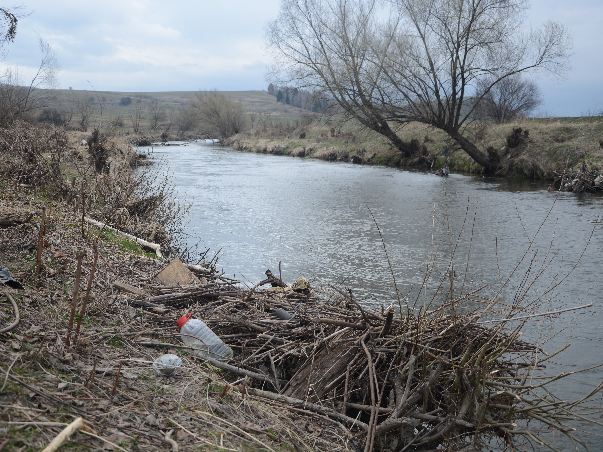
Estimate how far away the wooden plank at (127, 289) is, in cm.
445.3
